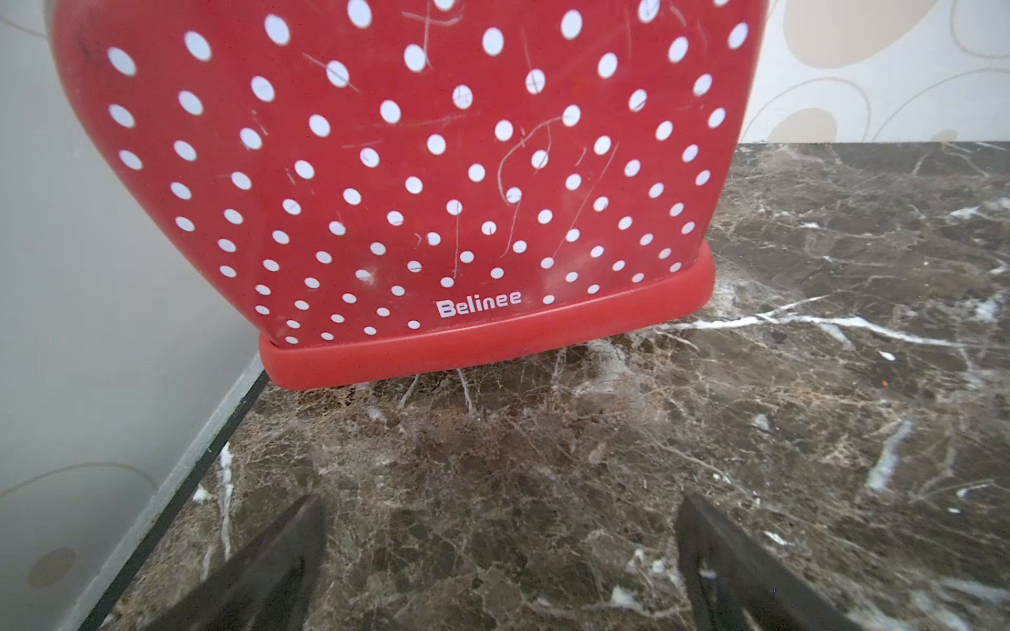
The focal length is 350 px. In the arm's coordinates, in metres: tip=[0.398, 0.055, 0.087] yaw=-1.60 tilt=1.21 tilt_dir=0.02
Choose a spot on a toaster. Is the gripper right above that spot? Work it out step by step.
Toaster: at (382, 163)
Going straight down, the gripper lands at: (524, 569)
Error right in the picture ~ -0.035 m
Error up in the picture ~ 0.094 m
Picture right, in the arm's axes = (cos(yaw), sin(yaw)) = (cos(-1.60), sin(-1.60)) = (-0.029, -1.000)
Picture up, in the arm's axes = (-sin(yaw), cos(yaw)) = (1.000, -0.029)
Move = error right * picture right + error up * picture up = -0.035 * (-0.029, -1.000) + 0.094 * (1.000, -0.029) = (0.095, 0.032) m
New position = tip + move = (0.398, 0.055) + (0.095, 0.032) = (0.493, 0.087) m
Distance to move = sqrt(0.095**2 + 0.032**2) = 0.100 m
Lined up (within 0.02 m)? 0.100 >= 0.02, so no
